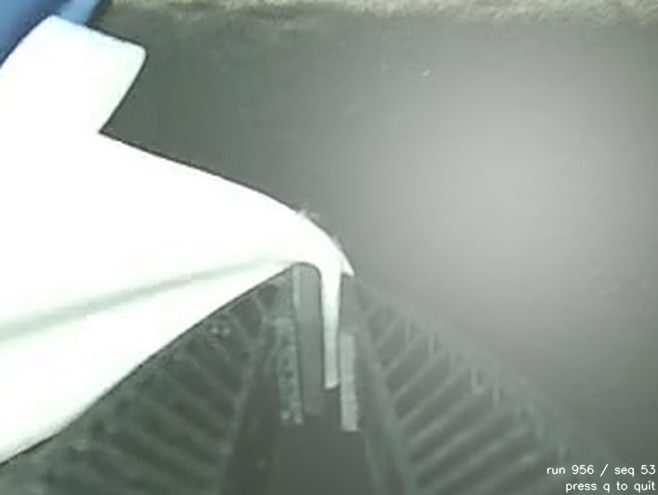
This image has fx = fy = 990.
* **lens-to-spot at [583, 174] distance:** 24 centimetres.
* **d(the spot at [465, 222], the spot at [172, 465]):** 16 centimetres.
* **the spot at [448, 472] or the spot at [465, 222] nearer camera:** The spot at [448, 472].
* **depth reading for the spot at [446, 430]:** 10 centimetres.
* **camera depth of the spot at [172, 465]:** 10 centimetres.
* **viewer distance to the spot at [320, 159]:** 25 centimetres.
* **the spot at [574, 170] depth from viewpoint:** 24 centimetres.
